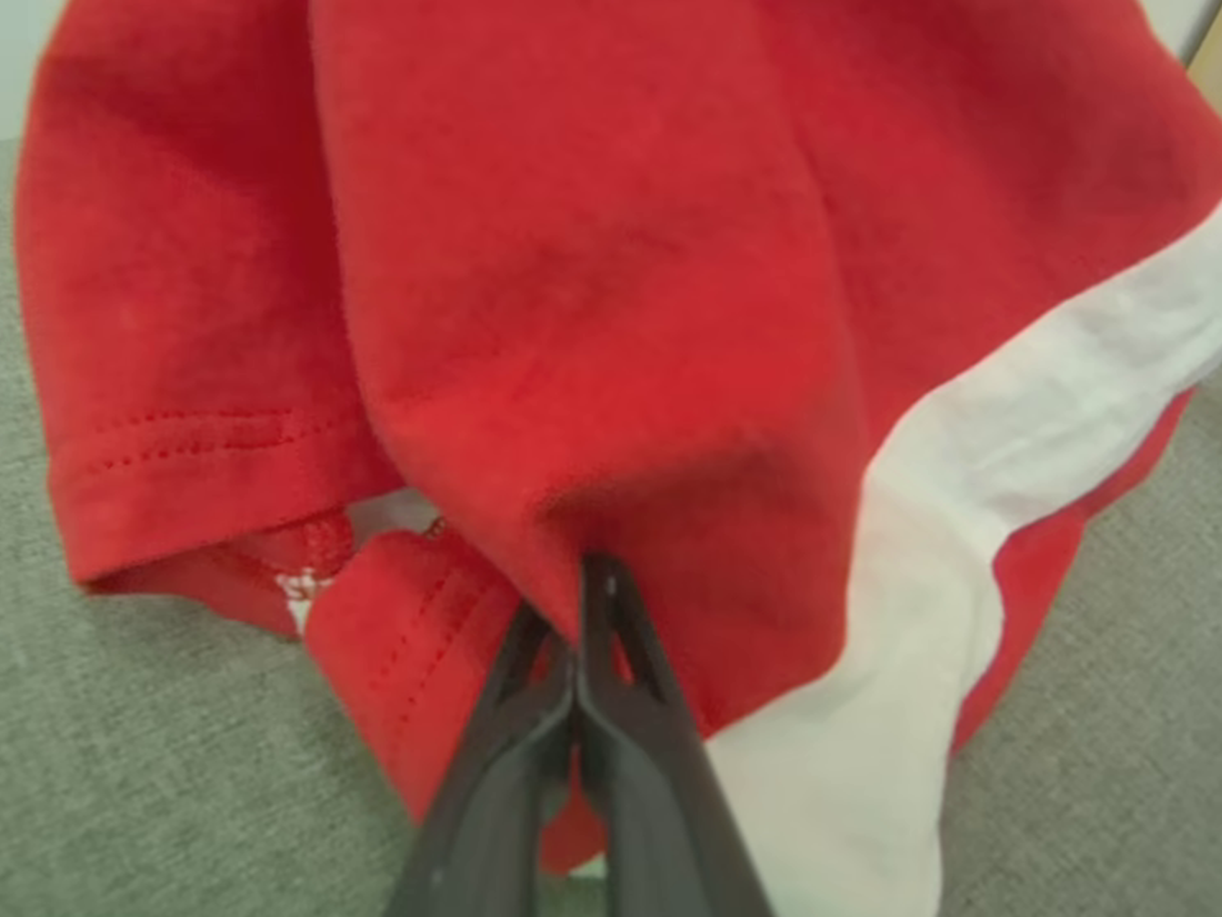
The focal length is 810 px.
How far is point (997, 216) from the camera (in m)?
0.132
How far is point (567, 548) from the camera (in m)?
0.095
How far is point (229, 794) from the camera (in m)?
0.113
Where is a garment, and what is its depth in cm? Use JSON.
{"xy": [721, 248], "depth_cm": 9.9}
